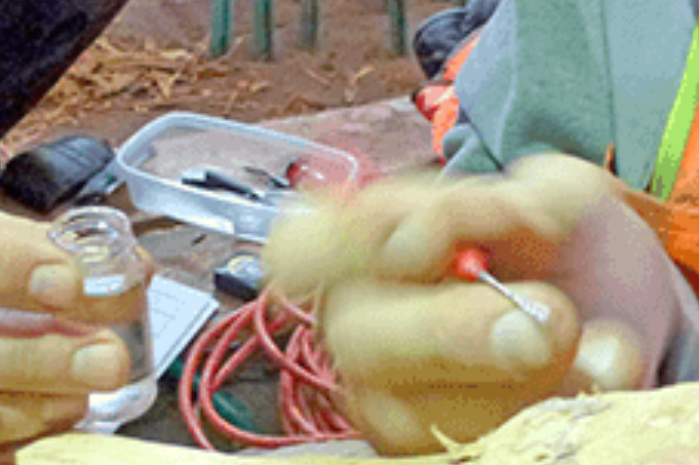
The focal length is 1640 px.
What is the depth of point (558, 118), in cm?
64.6
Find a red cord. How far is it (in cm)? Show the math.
Pixel: (290, 386)
Edges: (186, 355), (355, 432)
Apparent size = sqrt((355 - 186)**2 + (432 - 355)**2) = 186 px
Physical size ~ 10.8 cm
Depth = focal length * physical size / apparent size = 1640 * 10.8 / 186 = 95.2 cm
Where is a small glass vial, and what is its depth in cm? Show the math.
Pixel: (112, 303)
Edges: (96, 207), (133, 420)
Apparent size = sqrt((133 - 96)**2 + (420 - 207)**2) = 216 px
Physical size ~ 7.4 cm
Depth = focal length * physical size / apparent size = 1640 * 7.4 / 216 = 56.2 cm
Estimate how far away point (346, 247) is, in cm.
54.9
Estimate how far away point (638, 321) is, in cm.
59.1
